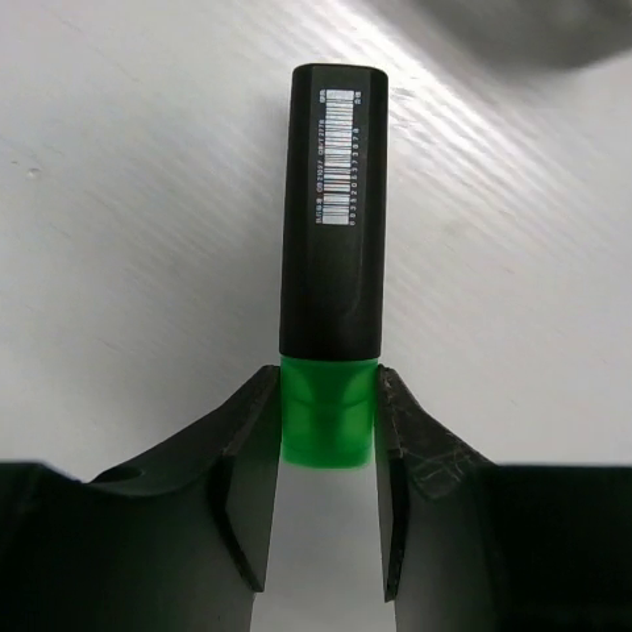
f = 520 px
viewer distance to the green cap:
13.3 cm
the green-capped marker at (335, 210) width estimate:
2.5 cm
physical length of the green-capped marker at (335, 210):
10.0 cm
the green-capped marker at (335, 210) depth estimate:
12.6 cm
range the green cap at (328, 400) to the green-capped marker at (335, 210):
4.8 cm
